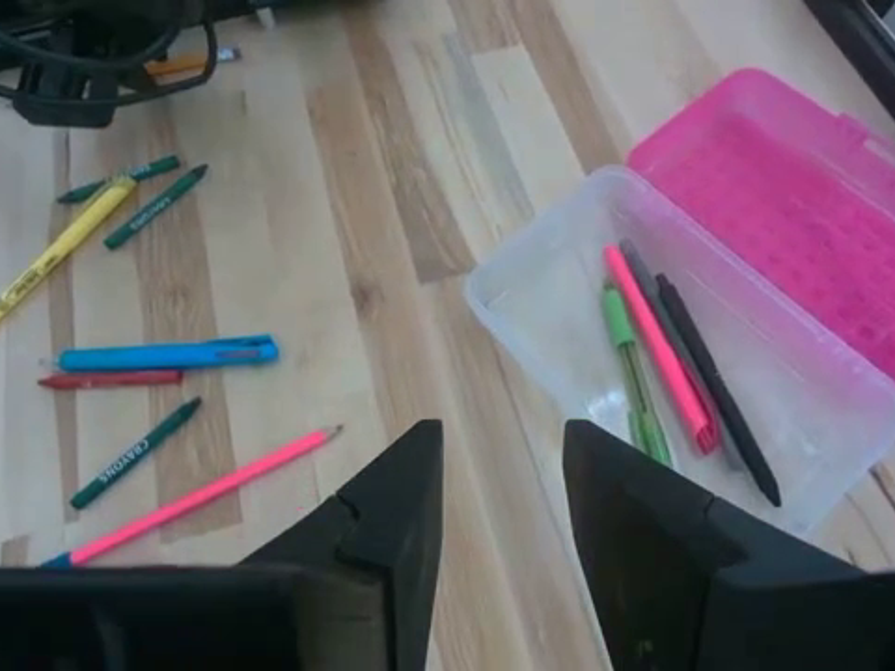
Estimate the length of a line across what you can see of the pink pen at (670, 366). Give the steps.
Real size: about 13.4 cm
Edge pixels: (610, 247), (712, 450)
Apparent size = sqrt((712 - 610)^2 + (450 - 247)^2) = 227 px
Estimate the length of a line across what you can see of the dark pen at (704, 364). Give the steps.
Real size: about 14.5 cm
Edge pixels: (658, 275), (777, 505)
Apparent size = sqrt((777 - 658)^2 + (505 - 275)^2) = 259 px
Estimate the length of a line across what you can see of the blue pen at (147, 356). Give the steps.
Real size: about 13.3 cm
Edge pixels: (58, 361), (276, 349)
Apparent size = sqrt((276 - 58)^2 + (361 - 349)^2) = 218 px
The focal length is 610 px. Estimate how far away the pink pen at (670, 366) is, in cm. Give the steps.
Distance from the camera = focal length * real size / apparent size = 610 * 13.4 / 227 = 36.0 cm
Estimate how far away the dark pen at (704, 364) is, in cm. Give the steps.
Distance from the camera = focal length * real size / apparent size = 610 * 14.5 / 259 = 34.2 cm
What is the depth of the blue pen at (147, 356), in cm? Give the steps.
Distance from the camera = focal length * real size / apparent size = 610 * 13.3 / 218 = 37.2 cm
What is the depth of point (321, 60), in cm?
47.2
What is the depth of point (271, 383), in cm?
36.6
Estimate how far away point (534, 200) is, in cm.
41.1
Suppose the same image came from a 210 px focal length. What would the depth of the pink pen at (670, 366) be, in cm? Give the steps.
Distance from the camera = focal length * real size / apparent size = 210 * 13.4 / 227 = 12.4 cm
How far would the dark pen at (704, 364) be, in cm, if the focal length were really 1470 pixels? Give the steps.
Distance from the camera = focal length * real size / apparent size = 1470 * 14.5 / 259 = 82.3 cm
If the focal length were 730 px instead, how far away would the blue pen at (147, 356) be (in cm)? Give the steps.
Distance from the camera = focal length * real size / apparent size = 730 * 13.3 / 218 = 44.5 cm
